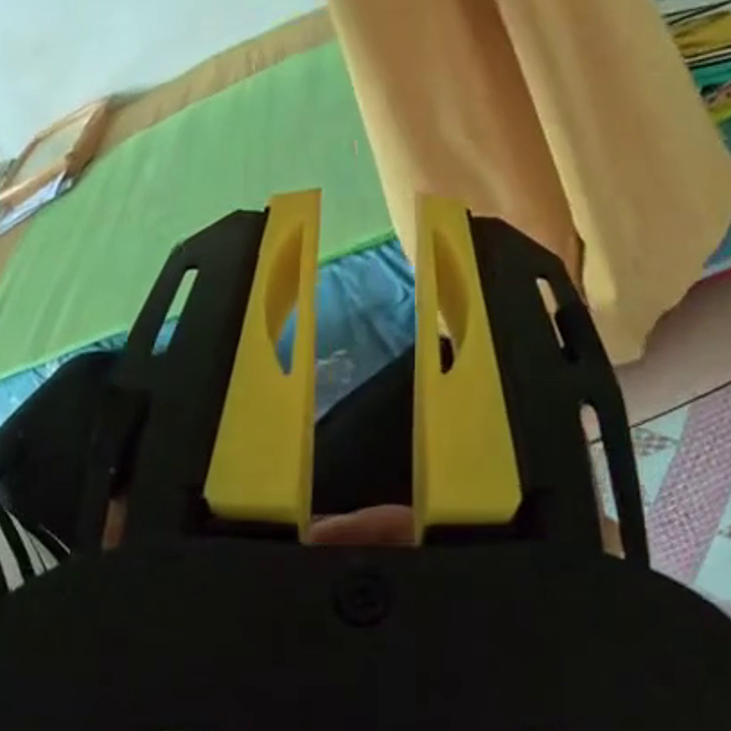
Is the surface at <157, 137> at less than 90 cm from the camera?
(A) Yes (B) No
(B) No
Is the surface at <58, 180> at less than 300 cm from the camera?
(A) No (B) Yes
(B) Yes
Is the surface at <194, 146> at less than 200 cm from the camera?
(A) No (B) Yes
(B) Yes
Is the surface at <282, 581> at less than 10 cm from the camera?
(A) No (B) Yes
(B) Yes
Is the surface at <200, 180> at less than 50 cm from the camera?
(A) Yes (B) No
(B) No
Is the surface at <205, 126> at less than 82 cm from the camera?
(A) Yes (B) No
(B) No
